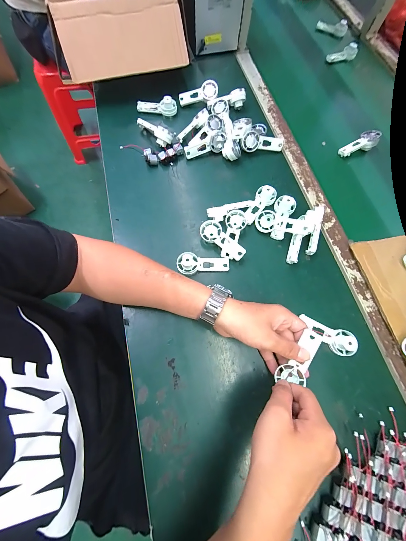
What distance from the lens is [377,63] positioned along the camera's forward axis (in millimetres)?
630

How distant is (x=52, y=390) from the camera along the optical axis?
23.0cm

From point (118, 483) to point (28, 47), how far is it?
1528 mm

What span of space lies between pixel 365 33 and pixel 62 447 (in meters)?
1.266

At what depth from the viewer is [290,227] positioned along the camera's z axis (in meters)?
0.371

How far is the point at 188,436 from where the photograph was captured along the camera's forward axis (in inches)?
11.61

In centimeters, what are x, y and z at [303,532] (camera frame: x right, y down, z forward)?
(13.1, 34.2, 26.8)

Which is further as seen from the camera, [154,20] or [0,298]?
[154,20]

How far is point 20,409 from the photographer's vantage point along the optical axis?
18.4 centimetres

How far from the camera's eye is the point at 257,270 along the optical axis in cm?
38.6

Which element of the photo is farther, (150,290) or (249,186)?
(249,186)

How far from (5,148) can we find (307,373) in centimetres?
216.6

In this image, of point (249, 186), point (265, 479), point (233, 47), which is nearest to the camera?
point (265, 479)

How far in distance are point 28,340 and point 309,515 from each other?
40.9 centimetres

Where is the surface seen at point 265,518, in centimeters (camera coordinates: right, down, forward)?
(5.4, 21.5, 17.8)

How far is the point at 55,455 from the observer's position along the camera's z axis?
217 millimetres

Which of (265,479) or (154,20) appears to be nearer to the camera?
(265,479)

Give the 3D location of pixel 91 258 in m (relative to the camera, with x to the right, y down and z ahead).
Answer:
(-0.163, -0.017, 0.302)

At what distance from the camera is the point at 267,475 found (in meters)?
0.190

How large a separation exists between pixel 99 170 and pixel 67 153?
22.4 cm

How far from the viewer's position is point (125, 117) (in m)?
0.501

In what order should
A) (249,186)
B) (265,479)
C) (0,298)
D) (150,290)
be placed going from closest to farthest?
(265,479)
(0,298)
(150,290)
(249,186)

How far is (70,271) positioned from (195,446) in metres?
0.306
